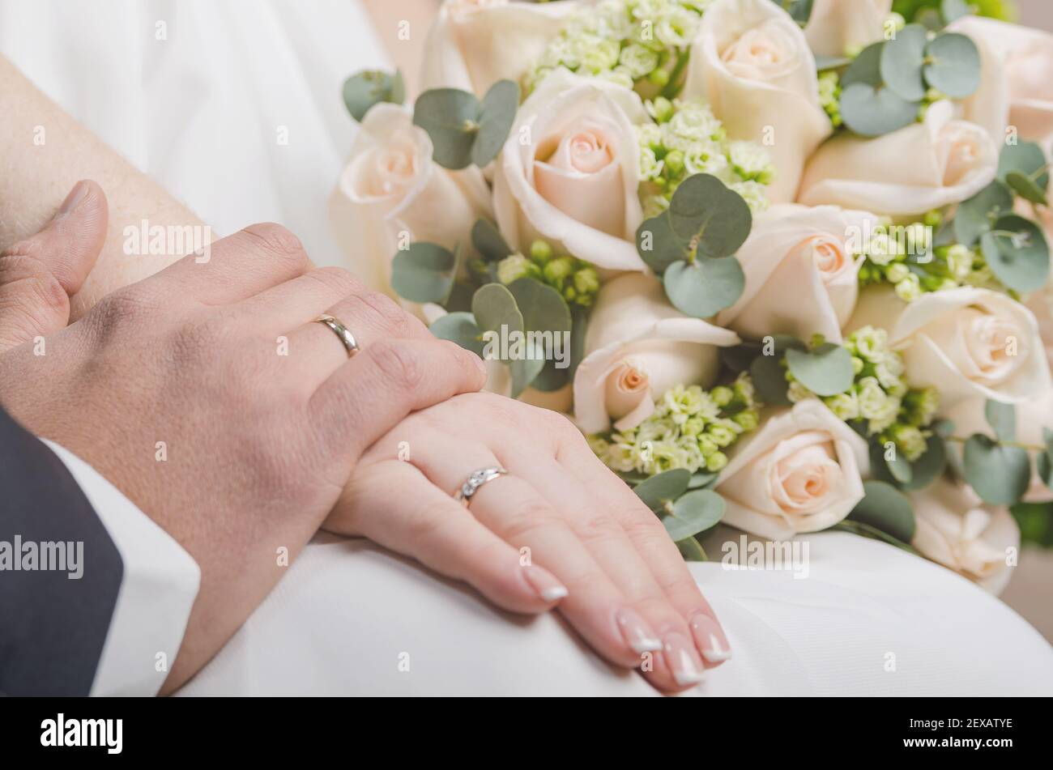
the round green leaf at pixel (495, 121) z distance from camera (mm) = 456
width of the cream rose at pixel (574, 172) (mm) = 60
